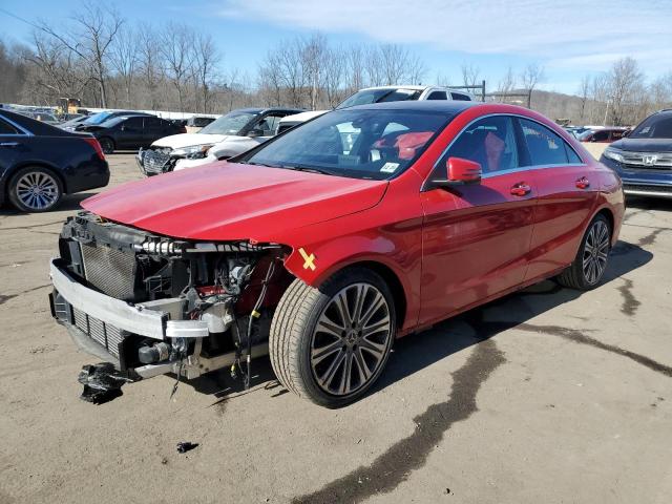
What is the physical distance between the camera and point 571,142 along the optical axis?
4.93 m

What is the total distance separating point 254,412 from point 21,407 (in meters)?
1.30

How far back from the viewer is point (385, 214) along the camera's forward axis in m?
3.07

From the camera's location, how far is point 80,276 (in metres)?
3.23

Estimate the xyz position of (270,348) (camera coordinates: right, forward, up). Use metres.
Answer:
(-0.35, 2.92, -0.52)

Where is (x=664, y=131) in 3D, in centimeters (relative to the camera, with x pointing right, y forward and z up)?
(628, 1039, 230)

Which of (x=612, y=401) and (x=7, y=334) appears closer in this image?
(x=612, y=401)

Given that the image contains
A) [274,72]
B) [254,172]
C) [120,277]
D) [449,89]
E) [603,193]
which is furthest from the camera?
[274,72]

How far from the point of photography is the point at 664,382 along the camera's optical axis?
3.58 m

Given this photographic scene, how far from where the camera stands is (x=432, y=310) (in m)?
3.50

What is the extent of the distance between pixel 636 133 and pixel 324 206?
10.3 metres

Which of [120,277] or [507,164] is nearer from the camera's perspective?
[120,277]

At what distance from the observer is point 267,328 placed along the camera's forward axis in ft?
9.75

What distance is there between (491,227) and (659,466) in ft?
5.59

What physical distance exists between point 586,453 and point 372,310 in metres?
1.33

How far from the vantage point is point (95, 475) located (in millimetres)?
2518

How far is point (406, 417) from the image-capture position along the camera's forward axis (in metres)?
3.05

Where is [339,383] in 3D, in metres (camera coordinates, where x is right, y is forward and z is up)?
(0.02, 3.08, -0.75)

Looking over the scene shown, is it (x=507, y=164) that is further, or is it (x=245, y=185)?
(x=507, y=164)

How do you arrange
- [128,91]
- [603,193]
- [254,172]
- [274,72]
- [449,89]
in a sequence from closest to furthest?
[254,172]
[603,193]
[449,89]
[274,72]
[128,91]

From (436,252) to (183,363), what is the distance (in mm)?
1624

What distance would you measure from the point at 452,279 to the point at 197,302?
1690mm

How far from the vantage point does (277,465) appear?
8.63 feet
